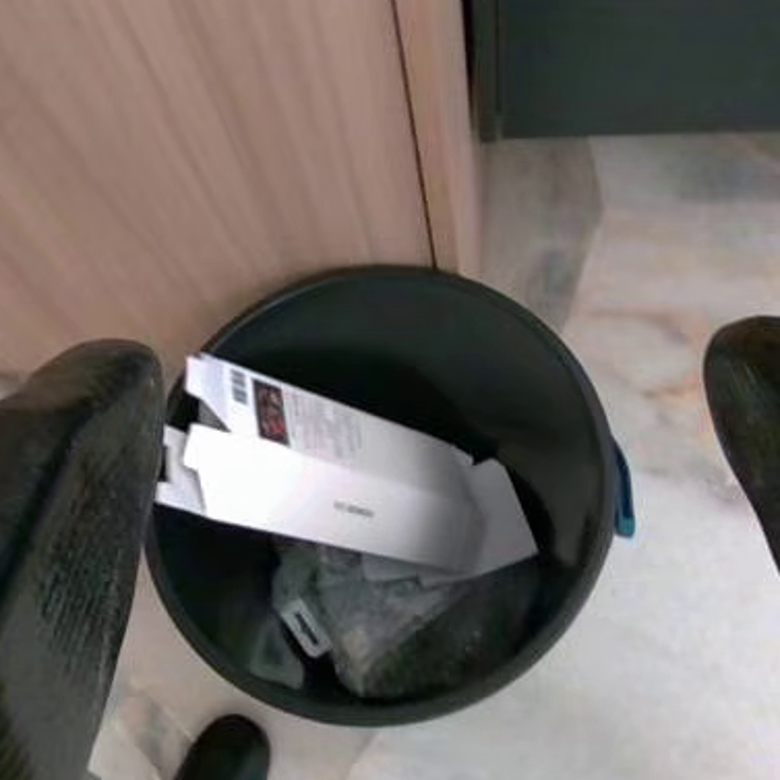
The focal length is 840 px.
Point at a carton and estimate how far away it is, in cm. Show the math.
Pixel: (334, 485)
Opposite edges: (334, 547), (372, 416)
Size in pixels = sqrt((372 - 334)^2 + (547 - 416)^2) = 136 px
Actual size: about 9.7 cm
Depth = focal length * actual size / size in pixels = 840 * 9.7 / 136 = 59.9 cm
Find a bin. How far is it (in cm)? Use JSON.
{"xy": [592, 460], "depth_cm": 50.3}
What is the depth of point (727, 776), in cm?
62.3
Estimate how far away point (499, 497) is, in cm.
64.0
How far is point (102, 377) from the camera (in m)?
0.085
